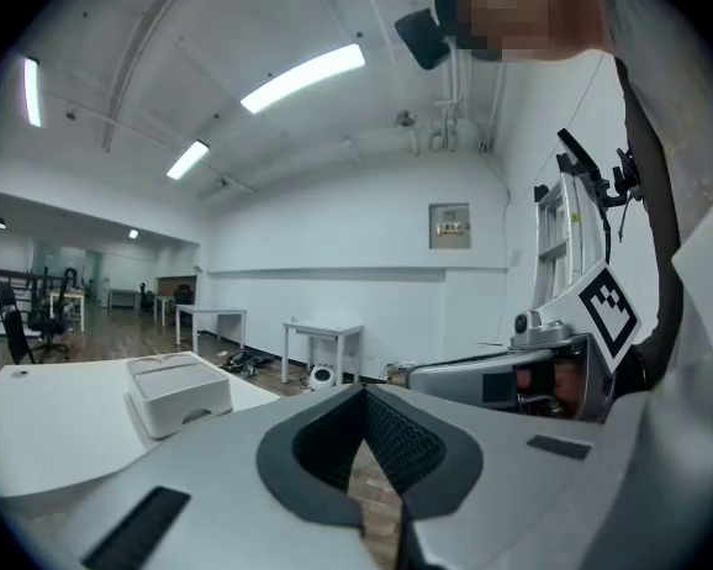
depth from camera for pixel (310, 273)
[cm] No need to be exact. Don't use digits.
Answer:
two hundred sixty-four centimetres
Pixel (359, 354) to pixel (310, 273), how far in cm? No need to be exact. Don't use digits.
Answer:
one hundred thirty-two centimetres
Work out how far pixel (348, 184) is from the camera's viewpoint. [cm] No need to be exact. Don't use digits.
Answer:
two hundred forty-four centimetres
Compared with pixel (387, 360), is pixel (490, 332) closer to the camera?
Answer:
yes
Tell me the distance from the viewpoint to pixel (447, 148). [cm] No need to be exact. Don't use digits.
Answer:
one hundred ninety-four centimetres
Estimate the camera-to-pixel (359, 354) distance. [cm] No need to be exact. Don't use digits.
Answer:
two hundred twenty-three centimetres
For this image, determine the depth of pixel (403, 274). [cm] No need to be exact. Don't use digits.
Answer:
two hundred fourteen centimetres
